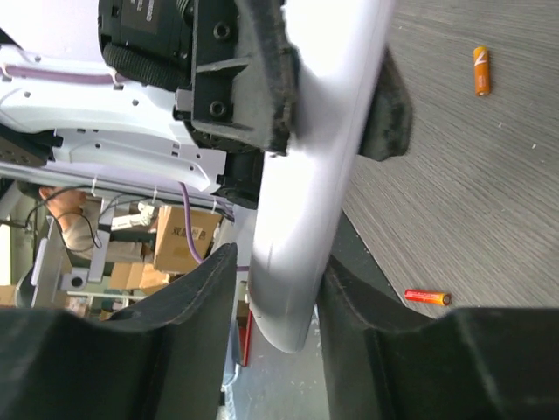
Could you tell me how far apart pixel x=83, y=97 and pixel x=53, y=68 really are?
3.6 cm
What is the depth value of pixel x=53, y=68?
28.3 cm
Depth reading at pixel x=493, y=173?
26.7 cm
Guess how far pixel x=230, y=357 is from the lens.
69.7 cm
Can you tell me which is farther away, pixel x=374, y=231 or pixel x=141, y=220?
pixel x=141, y=220
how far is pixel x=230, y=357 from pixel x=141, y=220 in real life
81.8 cm
